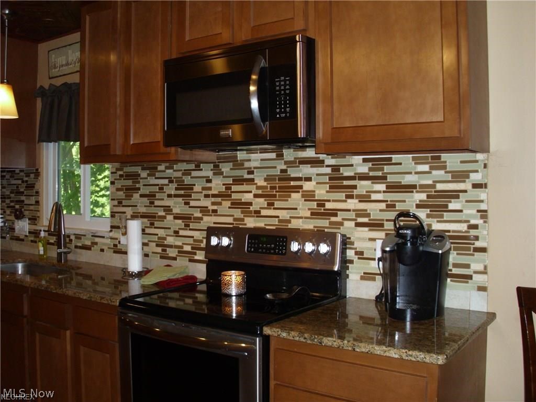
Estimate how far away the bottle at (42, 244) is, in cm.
385.6
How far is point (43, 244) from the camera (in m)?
3.831
